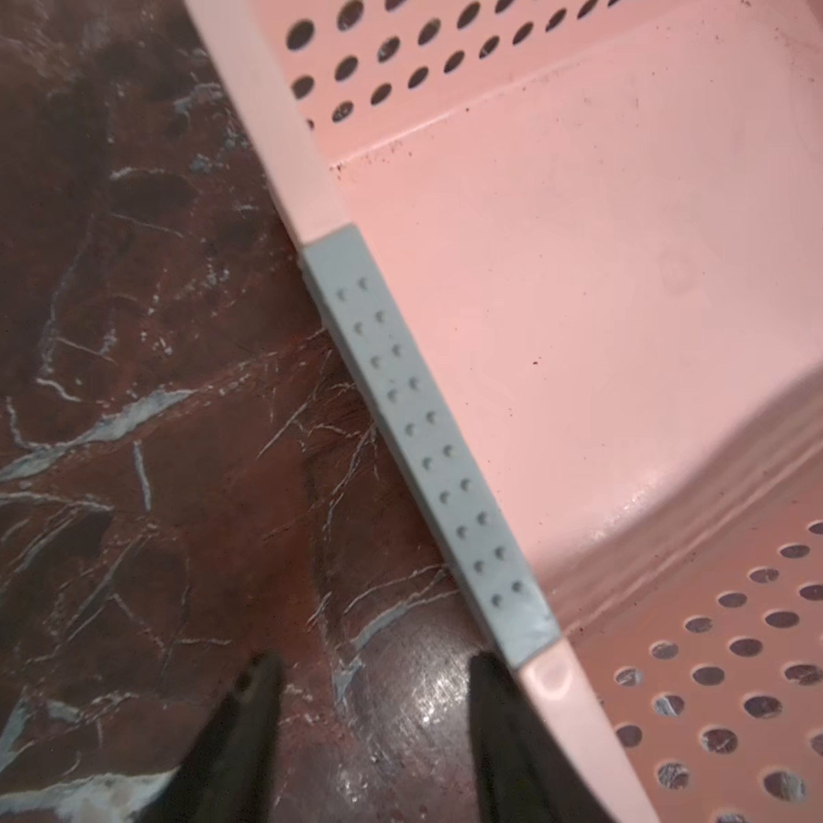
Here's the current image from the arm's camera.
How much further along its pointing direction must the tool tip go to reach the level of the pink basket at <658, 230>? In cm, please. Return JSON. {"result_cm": 13.7}
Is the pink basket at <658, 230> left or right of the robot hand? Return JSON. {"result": "right"}
